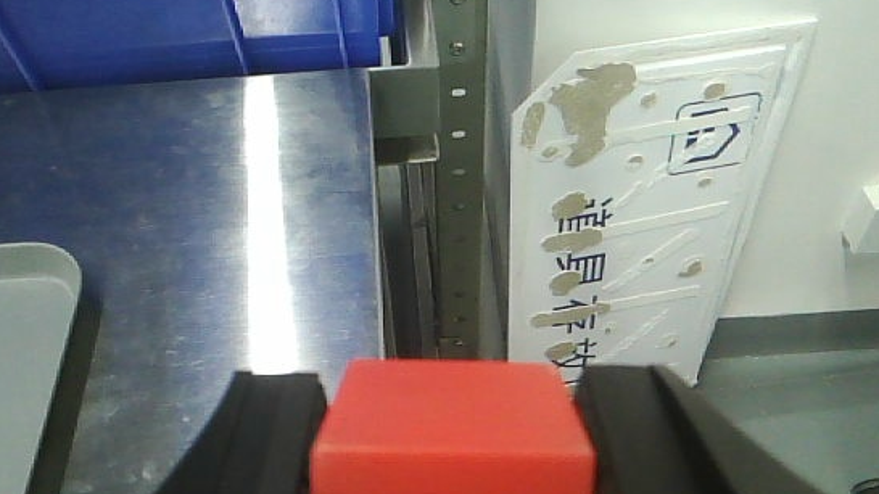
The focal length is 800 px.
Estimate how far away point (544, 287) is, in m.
0.976
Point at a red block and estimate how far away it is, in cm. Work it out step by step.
Location: (454, 467)
Edges: (311, 489), (591, 489)
Apparent size = 591 - 311 = 280 px
Real size ~ 3.1 cm
Depth = focal length * real size / apparent size = 800 * 3.1 / 280 = 8.9 cm
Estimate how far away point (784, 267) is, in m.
1.092
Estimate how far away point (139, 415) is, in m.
0.340
